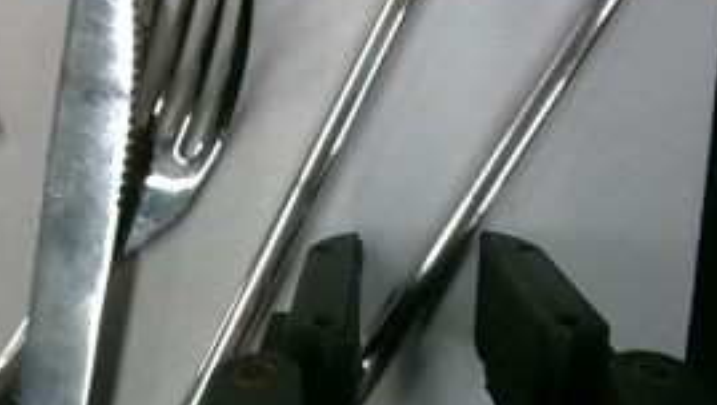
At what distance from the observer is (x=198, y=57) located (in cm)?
11.2

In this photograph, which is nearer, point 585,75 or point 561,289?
point 561,289

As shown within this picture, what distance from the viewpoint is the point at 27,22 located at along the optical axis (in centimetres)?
11.6

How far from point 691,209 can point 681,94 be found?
0.070 ft

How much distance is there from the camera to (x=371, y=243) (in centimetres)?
11.2

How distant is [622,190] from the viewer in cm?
10.7

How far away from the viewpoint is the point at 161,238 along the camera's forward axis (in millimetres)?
116

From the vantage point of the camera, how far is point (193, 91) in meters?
0.112

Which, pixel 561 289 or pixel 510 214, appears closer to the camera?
pixel 561 289

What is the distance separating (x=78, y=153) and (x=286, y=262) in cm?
4.4

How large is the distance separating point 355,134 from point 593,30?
0.154 feet

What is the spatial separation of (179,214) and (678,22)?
99 millimetres

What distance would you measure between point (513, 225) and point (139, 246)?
0.072 m

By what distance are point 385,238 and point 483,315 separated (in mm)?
27

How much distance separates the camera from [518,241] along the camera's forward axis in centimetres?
9.8

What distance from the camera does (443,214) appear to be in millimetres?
111

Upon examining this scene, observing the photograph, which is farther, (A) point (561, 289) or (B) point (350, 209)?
(B) point (350, 209)

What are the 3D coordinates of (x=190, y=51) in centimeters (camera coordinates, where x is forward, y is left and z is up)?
(11.2, 3.2, 2.8)

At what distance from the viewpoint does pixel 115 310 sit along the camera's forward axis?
11.8 centimetres

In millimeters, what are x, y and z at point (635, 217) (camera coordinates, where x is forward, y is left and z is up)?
(107, -52, -3)

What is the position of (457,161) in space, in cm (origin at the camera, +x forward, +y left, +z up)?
(11.0, -1.9, 0.8)
